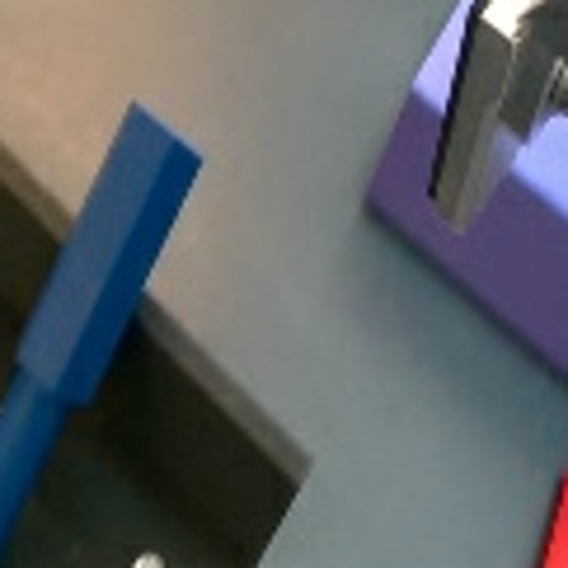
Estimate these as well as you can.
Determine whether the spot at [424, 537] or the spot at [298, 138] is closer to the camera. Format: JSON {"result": "spot at [424, 537]"}
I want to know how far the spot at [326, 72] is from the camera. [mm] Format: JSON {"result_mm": 335}
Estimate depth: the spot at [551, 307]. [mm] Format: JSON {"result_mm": 279}
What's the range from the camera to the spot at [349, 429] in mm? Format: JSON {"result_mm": 256}
